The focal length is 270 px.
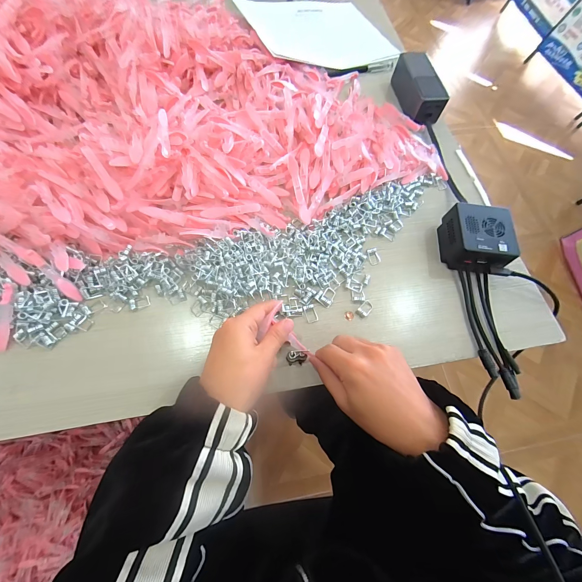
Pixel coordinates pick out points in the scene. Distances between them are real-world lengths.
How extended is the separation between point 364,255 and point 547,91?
2482mm

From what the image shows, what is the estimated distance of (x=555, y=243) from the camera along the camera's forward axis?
1.255 m

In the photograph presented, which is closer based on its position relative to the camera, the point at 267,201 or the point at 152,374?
the point at 152,374

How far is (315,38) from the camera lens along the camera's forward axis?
0.588 meters

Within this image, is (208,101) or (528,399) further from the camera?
(528,399)

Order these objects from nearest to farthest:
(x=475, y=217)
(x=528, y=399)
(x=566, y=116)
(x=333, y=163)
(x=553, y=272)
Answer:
(x=475, y=217) < (x=333, y=163) < (x=528, y=399) < (x=553, y=272) < (x=566, y=116)

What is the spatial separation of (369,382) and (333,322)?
115mm

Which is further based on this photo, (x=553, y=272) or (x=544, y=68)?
(x=544, y=68)

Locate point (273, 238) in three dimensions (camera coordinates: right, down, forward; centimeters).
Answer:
(-2.4, -7.0, 36.6)

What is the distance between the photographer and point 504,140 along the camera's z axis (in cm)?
147.0

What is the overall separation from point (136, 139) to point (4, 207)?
178mm

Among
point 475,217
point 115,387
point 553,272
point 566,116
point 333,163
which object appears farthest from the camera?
point 566,116

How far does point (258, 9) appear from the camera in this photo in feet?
1.872

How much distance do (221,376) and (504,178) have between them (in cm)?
176.1

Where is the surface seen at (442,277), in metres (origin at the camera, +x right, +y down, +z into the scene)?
(0.208, -0.018, 0.376)

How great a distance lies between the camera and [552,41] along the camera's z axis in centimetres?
171.5

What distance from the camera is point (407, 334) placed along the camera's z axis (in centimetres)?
34.5

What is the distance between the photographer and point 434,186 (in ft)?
1.436

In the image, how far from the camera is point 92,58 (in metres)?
0.432

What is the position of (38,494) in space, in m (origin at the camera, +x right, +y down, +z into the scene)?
(-0.640, 0.516, 0.693)

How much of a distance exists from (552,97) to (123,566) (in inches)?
110.84

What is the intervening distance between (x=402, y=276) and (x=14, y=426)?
48.5 centimetres

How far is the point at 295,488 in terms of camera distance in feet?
2.818
